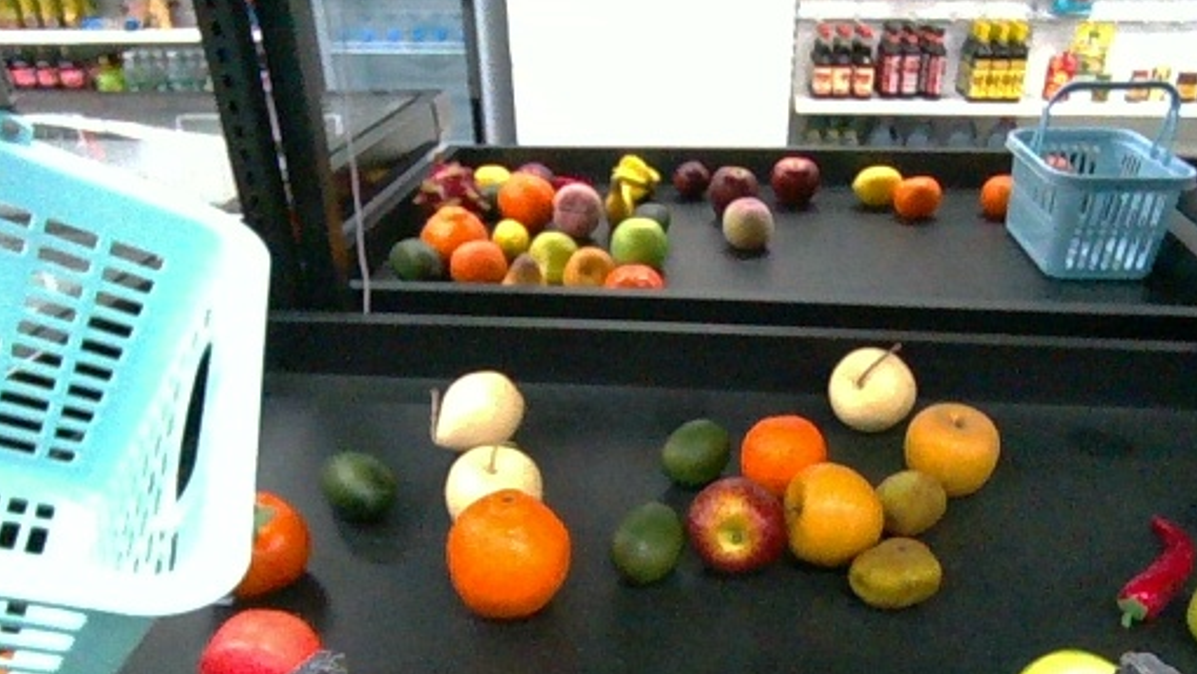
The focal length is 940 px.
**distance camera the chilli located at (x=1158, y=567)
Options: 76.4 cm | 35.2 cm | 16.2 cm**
76.4 cm

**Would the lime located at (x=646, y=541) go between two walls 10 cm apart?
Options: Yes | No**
Yes

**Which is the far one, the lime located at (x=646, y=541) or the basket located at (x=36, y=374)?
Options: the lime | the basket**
the lime

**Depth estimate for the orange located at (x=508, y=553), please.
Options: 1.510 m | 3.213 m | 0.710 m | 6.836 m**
0.710 m

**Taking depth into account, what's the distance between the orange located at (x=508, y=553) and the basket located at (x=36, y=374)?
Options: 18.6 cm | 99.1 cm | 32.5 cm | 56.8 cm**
32.5 cm

